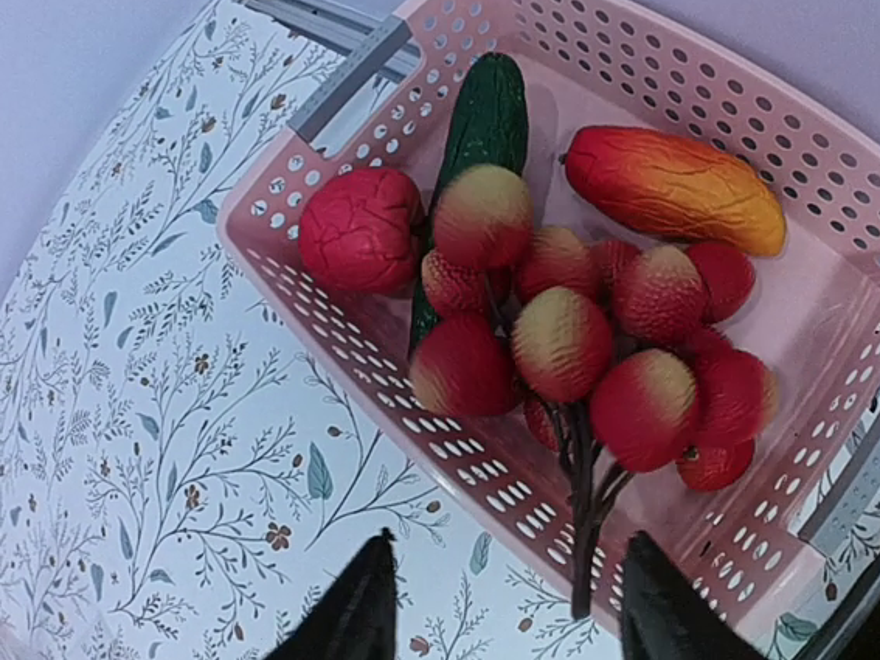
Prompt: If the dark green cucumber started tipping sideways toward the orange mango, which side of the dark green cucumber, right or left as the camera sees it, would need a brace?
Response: right

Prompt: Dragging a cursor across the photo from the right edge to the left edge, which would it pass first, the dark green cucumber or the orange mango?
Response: the orange mango

